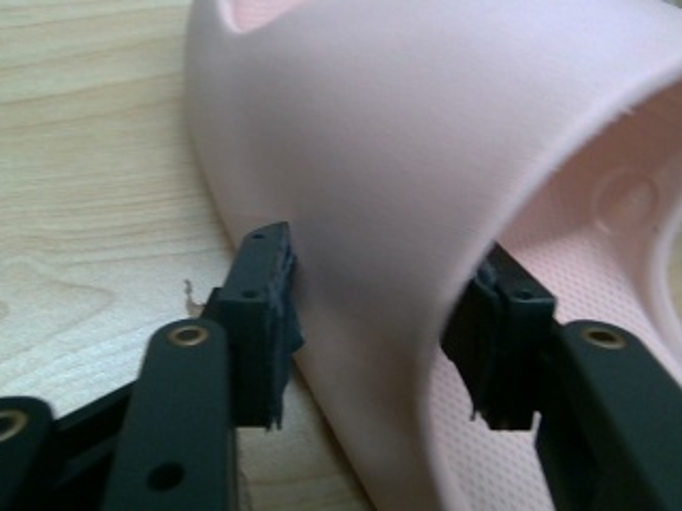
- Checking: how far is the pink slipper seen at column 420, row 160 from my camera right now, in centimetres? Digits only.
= 7.5
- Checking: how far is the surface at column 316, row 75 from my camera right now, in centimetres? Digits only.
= 9.5
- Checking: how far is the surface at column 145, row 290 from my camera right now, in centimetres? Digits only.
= 12.1
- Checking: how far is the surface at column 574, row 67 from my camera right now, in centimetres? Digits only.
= 7.6
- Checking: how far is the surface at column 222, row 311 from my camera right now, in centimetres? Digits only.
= 7.2
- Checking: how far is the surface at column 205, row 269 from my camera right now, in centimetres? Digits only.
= 12.7
